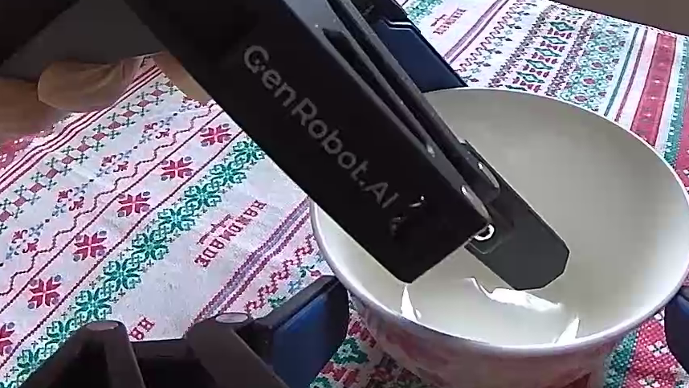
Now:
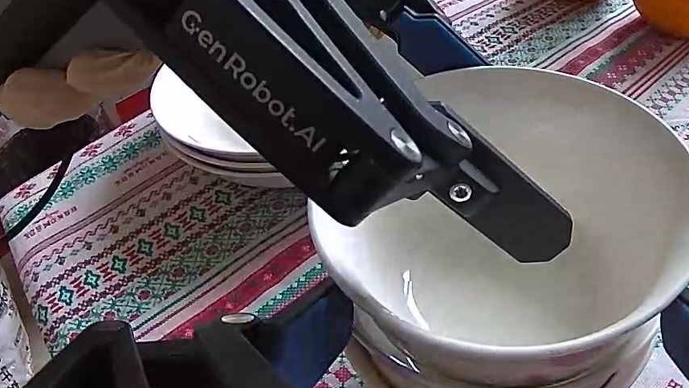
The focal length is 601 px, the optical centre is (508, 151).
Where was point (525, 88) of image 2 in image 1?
moved
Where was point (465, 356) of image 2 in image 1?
moved
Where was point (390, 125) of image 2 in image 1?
moved
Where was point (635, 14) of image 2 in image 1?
out of view
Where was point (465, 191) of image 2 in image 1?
moved
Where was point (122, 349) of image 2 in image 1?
on the gripper
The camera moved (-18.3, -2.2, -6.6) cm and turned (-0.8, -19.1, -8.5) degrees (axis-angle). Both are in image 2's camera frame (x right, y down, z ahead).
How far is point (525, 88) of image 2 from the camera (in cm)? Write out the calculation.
Match in image 1: it moved, so can't triangulate
Depth by eye ~ 18.6 cm
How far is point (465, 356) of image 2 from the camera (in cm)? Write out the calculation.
Match in image 1: it moved, so can't triangulate
Depth by eye ~ 11.1 cm
